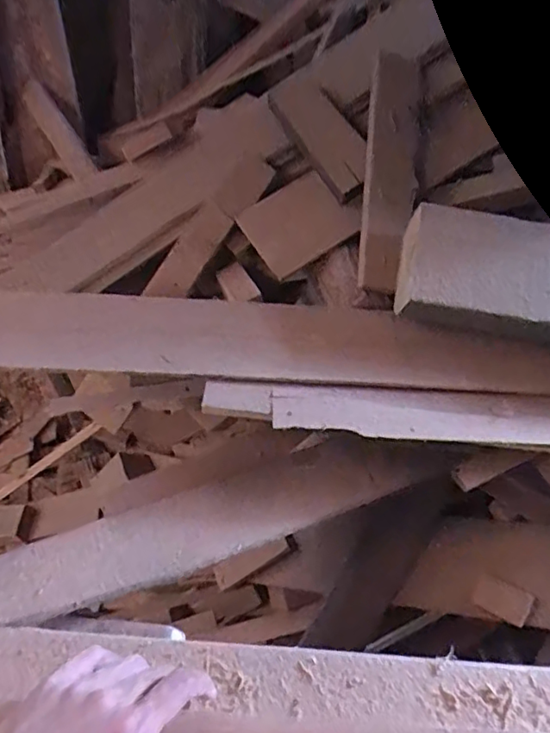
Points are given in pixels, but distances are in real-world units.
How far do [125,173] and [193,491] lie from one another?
491mm

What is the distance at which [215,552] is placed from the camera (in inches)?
21.90

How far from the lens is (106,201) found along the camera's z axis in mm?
819

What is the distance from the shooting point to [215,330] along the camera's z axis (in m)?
0.603

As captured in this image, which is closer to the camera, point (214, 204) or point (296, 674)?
point (296, 674)

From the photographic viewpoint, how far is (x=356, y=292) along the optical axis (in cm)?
66.4

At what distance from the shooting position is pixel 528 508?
0.685 metres

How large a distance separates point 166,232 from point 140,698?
1.881 feet

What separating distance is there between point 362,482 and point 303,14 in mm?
846

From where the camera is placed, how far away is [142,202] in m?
0.828

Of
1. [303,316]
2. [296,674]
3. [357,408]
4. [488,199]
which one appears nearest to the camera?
[296,674]

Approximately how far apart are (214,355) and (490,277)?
0.291 metres

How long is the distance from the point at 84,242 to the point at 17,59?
0.471 m

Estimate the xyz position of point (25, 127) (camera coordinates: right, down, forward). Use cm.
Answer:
(-50.2, -48.1, 116.5)

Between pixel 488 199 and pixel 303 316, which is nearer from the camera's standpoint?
pixel 303 316

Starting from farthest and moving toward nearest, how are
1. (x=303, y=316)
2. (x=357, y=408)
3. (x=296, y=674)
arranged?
(x=303, y=316)
(x=357, y=408)
(x=296, y=674)

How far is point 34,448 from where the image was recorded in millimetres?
1299

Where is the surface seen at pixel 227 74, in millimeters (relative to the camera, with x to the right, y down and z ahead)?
(-88, -536, 1064)

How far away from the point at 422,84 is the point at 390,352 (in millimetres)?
375

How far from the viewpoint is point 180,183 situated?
834mm

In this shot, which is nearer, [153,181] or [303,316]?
[303,316]

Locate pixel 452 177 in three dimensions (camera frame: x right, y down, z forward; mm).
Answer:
(226, -242, 740)

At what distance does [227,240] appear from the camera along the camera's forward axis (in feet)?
2.497
